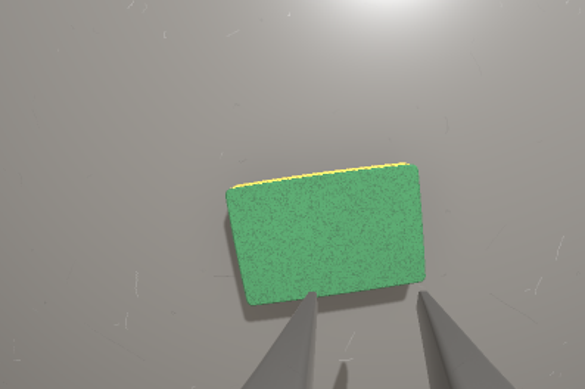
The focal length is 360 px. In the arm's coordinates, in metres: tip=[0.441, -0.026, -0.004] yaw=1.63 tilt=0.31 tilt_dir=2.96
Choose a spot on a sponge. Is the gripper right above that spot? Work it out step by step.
Sponge: pixel (327, 233)
Spot straight below the gripper: (351, 254)
Gap right in the image ≈ -0.014 m
Gap up in the image ≈ 0.013 m
Image right, in the arm's axes = (cos(yaw), sin(yaw)) = (cos(1.63), sin(1.63)) = (-0.059, 0.998)
Image up, in the arm's axes = (-sin(yaw), cos(yaw)) = (-0.998, -0.059)
Move = gap right · image right + gap up · image up = -0.014 · (-0.059, 0.998) + 0.013 · (-0.998, -0.059) = (-0.012, -0.015) m
New position = tip + move = (0.441, -0.026) + (-0.012, -0.015) = (0.429, -0.041) m
Length of the move = √((-0.012)² + (-0.015)²) = 0.019 m
Lined up (within 0.02 m)? 0.019 < 0.02, so yes
